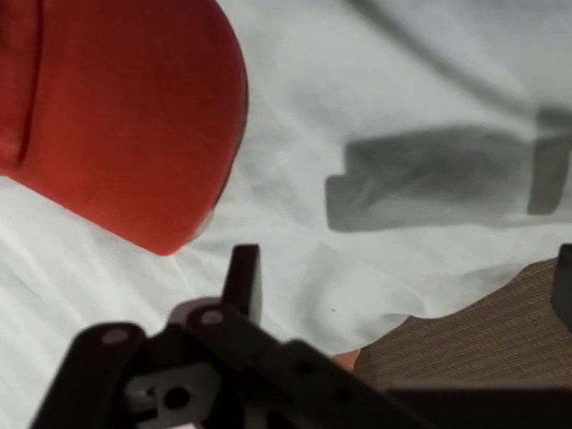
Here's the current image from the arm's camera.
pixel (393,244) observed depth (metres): 0.21
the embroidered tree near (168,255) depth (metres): not in frame
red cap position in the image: (135,92)
